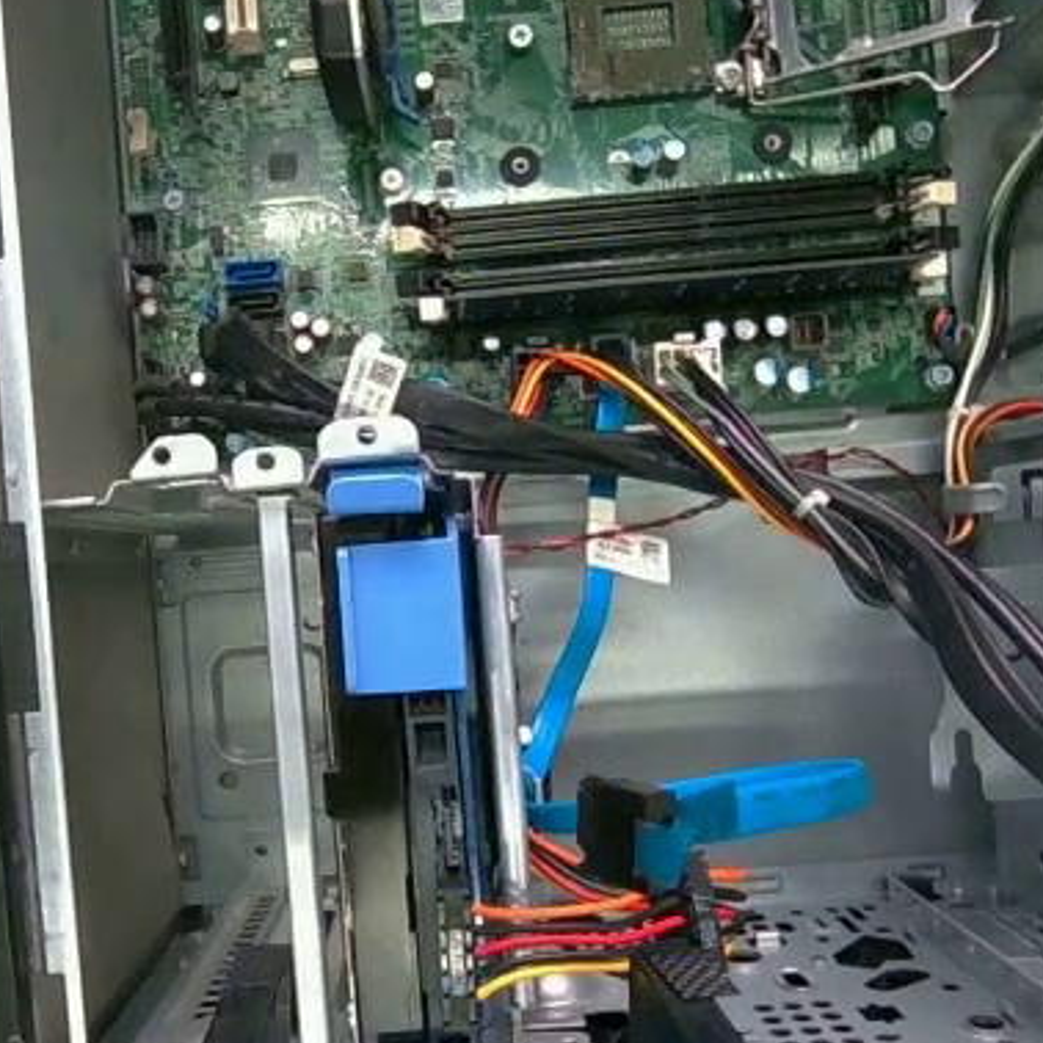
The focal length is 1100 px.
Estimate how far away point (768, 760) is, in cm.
34.3
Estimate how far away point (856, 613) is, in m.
0.34
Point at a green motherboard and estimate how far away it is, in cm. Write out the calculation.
Position in the image: (544, 158)
Opposite edges: (125, 153), (942, 153)
Span in pixels = 942 - 125 = 817 px
Physical span ≈ 24.4 cm
Distance from the camera = focal length * physical span / span in pixels = 1100 * 24.4 / 817 = 32.9 cm
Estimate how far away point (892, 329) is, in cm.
32.2
